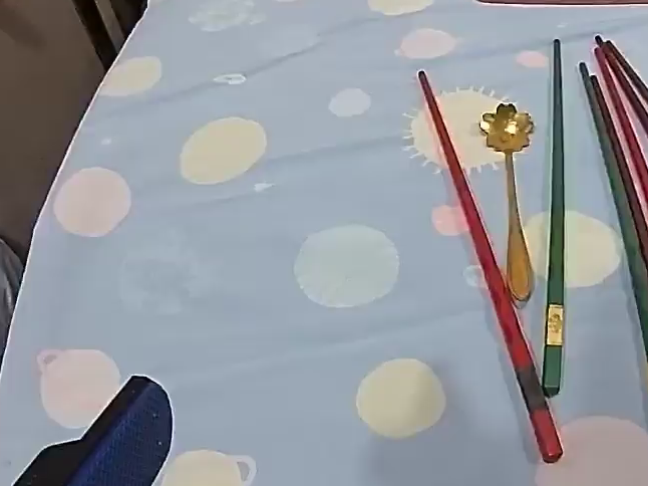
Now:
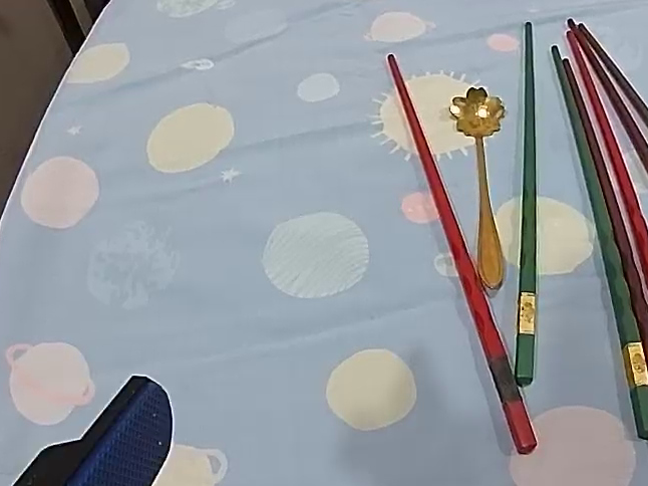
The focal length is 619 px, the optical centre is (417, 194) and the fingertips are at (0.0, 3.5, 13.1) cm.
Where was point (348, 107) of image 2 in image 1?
[379, 122]
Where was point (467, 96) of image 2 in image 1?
[497, 112]
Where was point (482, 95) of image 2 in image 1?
[512, 111]
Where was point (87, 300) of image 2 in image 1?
[119, 308]
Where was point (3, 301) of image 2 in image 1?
[35, 309]
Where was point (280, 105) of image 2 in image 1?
[312, 119]
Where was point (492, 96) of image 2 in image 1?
[521, 112]
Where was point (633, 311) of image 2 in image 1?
out of view
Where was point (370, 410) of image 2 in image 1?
[398, 418]
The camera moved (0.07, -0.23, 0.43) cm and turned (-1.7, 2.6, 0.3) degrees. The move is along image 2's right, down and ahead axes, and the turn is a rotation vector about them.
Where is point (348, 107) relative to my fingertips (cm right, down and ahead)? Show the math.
In image 1: (379, 122)
Lens distortion: small
With the camera's turn undone = (379, 122) rotated by (1.7, -2.6, -0.3) degrees = (350, 103)
Parallax in y = 103 - 107 = -4 px, too small to triangulate
Depth by eye: about 34.2 cm
Right of the camera = (x - centre x) * depth / focal length = (348 - 417) * 34.2 / 619 = -3.8 cm
Down from the camera = (y - centre y) * depth / focal length = (107 - 194) * 34.2 / 619 = -4.8 cm
From the fingertips = (right, down, depth) - fingertips = (-3.8, -4.8, 34.2) - (0.0, 3.5, 13.1) = (-3.8, -8.3, 21.1) cm
If I closed now, would that point be between the fingertips? no
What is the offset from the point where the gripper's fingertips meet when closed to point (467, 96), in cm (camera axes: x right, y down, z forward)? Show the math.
In image 1: (497, 112)
Lens distortion: small
With the camera's turn undone = (497, 112) rotated by (1.7, -2.6, -0.3) degrees = (468, 93)
Parallax in y = 93 - 96 = -3 px, too small to triangulate
Depth by eye: about 33.2 cm
Right of the camera = (x - centre x) * depth / focal length = (467 - 417) * 33.2 / 619 = 2.7 cm
Down from the camera = (y - centre y) * depth / focal length = (96 - 194) * 33.2 / 619 = -5.3 cm
From the fingertips = (right, down, depth) - fingertips = (2.7, -5.3, 33.2) - (0.0, 3.5, 13.1) = (2.7, -8.8, 20.1) cm
If I closed now, would that point be between the fingertips? no
